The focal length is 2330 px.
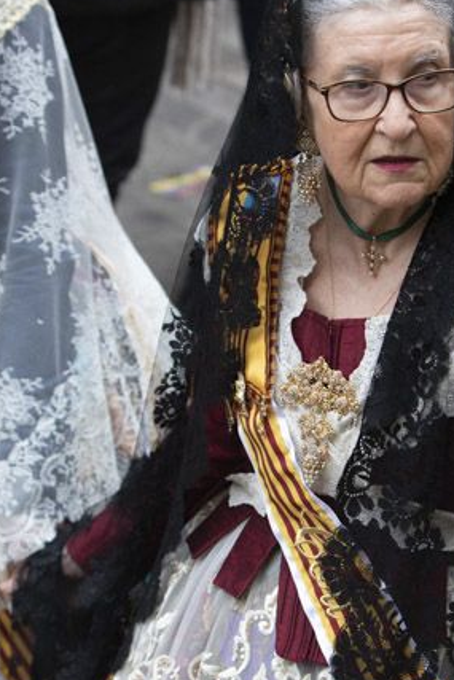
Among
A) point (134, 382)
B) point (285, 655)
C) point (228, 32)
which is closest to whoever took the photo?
point (285, 655)

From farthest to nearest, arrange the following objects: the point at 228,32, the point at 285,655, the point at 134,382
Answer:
1. the point at 228,32
2. the point at 134,382
3. the point at 285,655

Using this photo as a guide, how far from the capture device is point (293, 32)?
2.92 m

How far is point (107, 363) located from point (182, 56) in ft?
7.52

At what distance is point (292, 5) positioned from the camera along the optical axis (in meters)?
2.92

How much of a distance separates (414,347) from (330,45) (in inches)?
15.4

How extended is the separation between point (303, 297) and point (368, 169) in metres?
0.22

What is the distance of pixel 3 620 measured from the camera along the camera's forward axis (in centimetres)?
332

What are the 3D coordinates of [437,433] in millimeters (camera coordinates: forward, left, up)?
(2780, -252, -113)

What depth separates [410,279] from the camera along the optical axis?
9.33 feet

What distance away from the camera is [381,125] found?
2806mm

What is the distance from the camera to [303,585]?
9.32ft

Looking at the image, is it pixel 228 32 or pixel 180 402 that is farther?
pixel 228 32

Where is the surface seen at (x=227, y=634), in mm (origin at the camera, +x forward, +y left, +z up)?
(2946, 0, -373)

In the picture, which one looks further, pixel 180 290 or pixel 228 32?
pixel 228 32

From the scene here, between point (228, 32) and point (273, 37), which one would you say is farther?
point (228, 32)

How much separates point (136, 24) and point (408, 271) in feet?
8.59

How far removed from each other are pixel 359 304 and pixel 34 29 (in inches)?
31.1

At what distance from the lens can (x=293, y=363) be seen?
9.68ft

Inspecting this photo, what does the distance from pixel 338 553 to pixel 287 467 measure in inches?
5.5

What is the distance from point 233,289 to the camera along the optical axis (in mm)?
3015

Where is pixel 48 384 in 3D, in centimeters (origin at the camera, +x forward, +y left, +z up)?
(342, 26, -7)

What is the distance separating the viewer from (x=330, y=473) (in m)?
2.91
